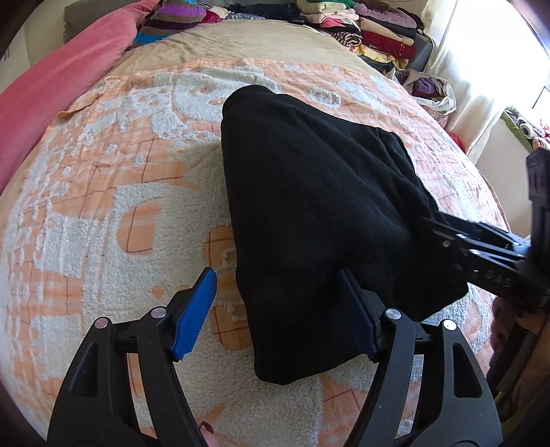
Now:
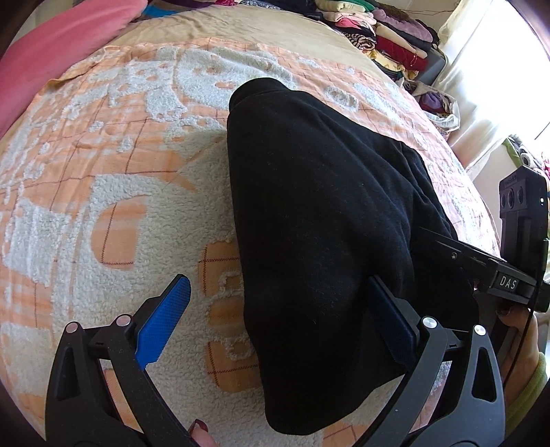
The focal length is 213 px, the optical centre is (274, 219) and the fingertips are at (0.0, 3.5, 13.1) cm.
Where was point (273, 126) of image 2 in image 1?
[254, 128]
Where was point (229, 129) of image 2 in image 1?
[222, 137]
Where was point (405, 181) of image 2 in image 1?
[379, 162]
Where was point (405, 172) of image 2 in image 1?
[381, 154]
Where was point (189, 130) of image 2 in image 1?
[191, 143]
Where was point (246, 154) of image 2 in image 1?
[232, 155]
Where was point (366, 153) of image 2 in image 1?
[338, 141]
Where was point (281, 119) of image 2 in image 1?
[261, 120]
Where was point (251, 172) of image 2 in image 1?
[236, 167]
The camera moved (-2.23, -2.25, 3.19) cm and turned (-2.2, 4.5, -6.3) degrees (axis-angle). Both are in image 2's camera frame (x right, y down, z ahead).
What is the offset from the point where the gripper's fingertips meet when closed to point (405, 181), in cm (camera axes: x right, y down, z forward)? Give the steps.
In image 1: (379, 162)
Lens distortion: too large to triangulate
Estimated depth: about 14.9 cm
Right of the camera: about 10.8 cm
Down from the camera: about -3.1 cm
Offset = (right, down, depth) - fingertips = (10.8, -3.1, 14.9) - (0.0, 3.5, 13.1) = (10.8, -6.6, 1.8) cm
Between the fingers? no
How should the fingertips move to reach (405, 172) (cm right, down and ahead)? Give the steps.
In image 1: (381, 154)
Lens distortion: too large to triangulate
Estimated depth: about 16.3 cm
Right of the camera: about 11.9 cm
Down from the camera: about -4.3 cm
Offset = (right, down, depth) - fingertips = (11.9, -4.3, 16.3) - (0.0, 3.5, 13.1) = (11.9, -7.8, 3.2) cm
Between the fingers? no
